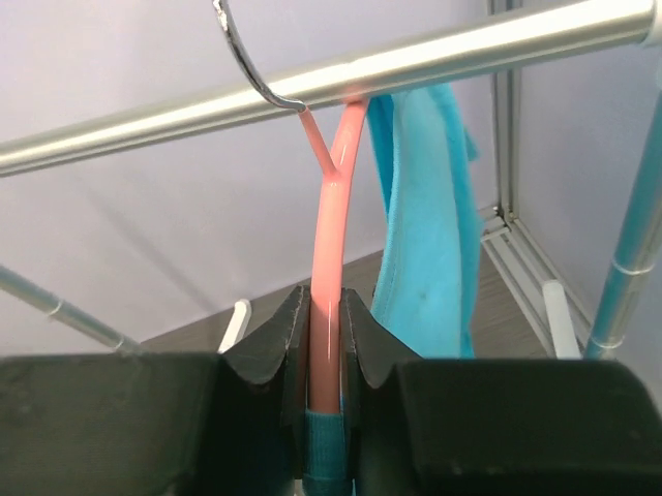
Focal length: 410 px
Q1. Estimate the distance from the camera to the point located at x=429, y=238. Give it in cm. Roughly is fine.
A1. 20

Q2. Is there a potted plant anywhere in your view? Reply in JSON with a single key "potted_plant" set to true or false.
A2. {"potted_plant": false}

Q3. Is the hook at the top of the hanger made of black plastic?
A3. No, the hook is shiny silver metal.

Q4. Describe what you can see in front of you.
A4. Two dark gripper fingers are closed around a slender hanger in the centre of the view. A metal rail crosses above, with a bright blue cloth close by. Behind them are pale panels, more metal tubes and a brownish-grey floor.

